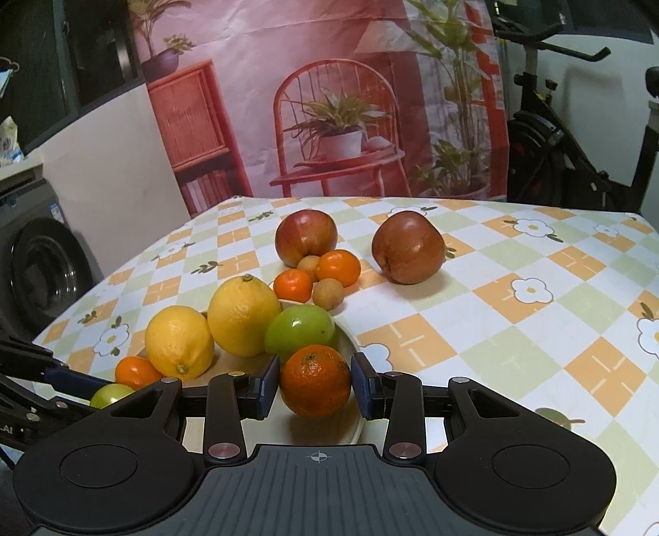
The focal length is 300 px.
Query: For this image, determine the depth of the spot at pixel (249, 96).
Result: 836mm
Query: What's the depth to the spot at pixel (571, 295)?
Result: 218mm
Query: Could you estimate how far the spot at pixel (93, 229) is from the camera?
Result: 1212mm
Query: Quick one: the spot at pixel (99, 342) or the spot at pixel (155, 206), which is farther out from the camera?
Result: the spot at pixel (155, 206)
